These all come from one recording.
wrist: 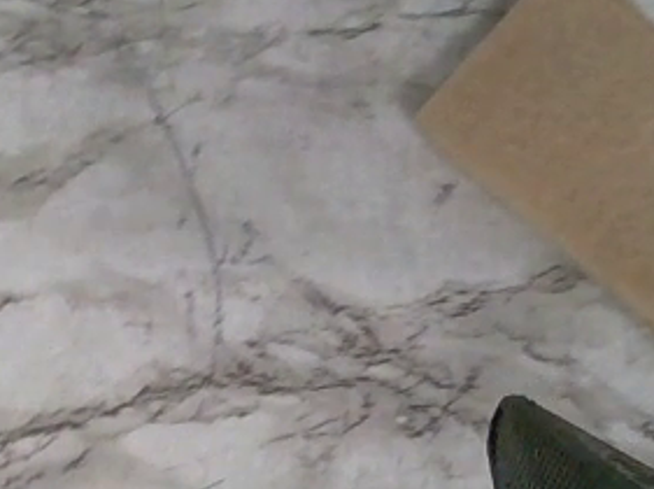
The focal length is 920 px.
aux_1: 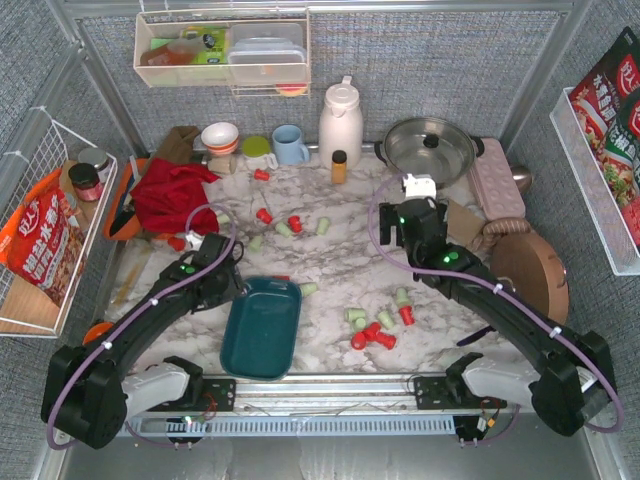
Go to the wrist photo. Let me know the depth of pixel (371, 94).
15.1 inches
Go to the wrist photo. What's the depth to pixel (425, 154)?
14.9 inches
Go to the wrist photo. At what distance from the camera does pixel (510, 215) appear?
14.9 inches
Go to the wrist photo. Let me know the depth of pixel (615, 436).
14.0 inches
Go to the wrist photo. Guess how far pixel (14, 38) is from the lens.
14.2 inches
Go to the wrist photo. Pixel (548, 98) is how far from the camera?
14.6 inches
